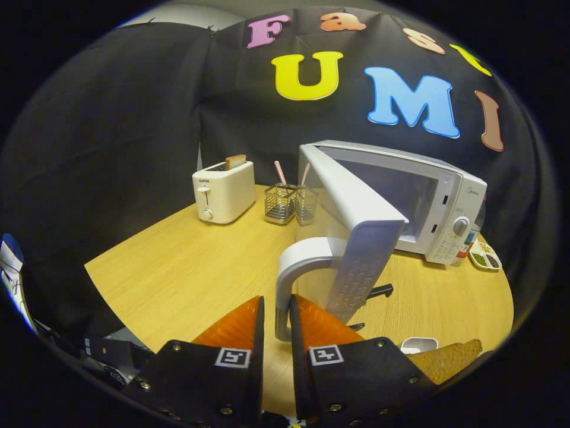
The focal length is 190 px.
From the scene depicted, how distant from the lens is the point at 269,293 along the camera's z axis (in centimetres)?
30.3

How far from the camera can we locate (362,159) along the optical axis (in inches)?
13.25

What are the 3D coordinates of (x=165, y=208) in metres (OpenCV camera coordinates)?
(-0.596, -0.039, 0.849)

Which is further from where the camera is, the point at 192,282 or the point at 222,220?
the point at 222,220

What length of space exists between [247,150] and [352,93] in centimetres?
54.6

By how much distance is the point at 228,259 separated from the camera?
15.36 inches

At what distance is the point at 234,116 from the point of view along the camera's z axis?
79.4cm

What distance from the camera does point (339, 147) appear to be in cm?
34.4

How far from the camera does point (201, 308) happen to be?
0.263m

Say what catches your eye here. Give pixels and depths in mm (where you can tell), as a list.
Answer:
- microwave (424, 202): 360 mm
- wooden table (187, 273): 341 mm
- white toaster (224, 191): 477 mm
- wire caddy (290, 203)

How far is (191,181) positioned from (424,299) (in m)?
1.093

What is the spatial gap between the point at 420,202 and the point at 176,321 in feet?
1.869

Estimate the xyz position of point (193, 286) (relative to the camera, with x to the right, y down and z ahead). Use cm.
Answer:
(-16.7, 15.3, 30.7)

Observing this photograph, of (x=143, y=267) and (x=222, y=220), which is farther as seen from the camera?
(x=222, y=220)

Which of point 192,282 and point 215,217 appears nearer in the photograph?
point 192,282

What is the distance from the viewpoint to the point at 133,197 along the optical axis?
2.234 feet

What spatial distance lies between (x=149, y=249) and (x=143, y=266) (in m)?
0.076

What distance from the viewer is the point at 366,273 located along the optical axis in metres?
0.101
